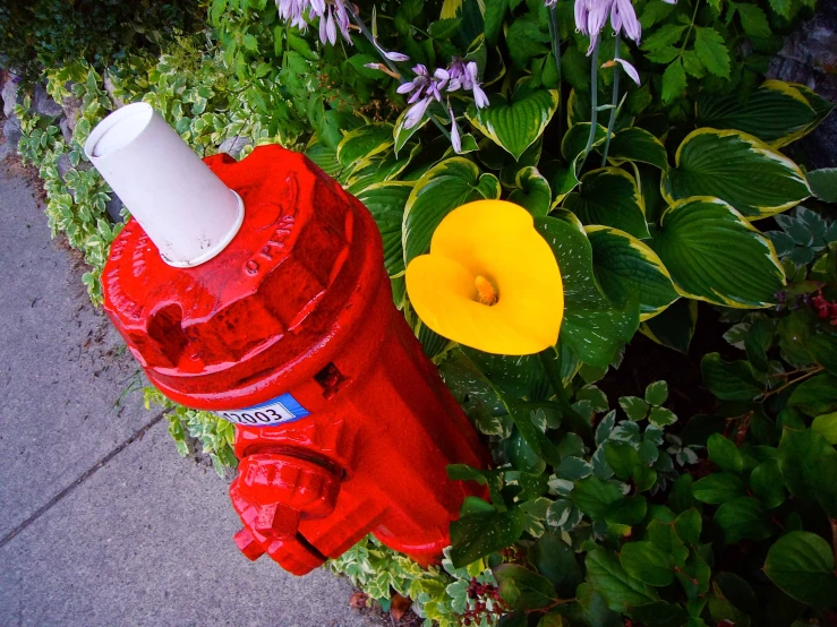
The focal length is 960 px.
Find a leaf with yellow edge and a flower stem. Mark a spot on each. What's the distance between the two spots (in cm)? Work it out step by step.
Leaf with yellow edge: pixel (735, 173), depth: about 94.7 cm
Flower stem: pixel (613, 102), depth: about 88.7 cm
Offset in the image plane: about 14.5 cm
Depth offset = 94.7 - 88.7 = 6.0 cm
Total distance = sqrt(offset in the image plane^2 + depth offset^2) = sqrt(14.5^2 + 6.0^2) = 15.7 cm
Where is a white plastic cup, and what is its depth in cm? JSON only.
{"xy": [164, 186], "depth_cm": 57.9}
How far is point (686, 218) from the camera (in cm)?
92.5
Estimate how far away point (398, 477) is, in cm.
82.0
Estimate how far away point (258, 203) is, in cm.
62.6
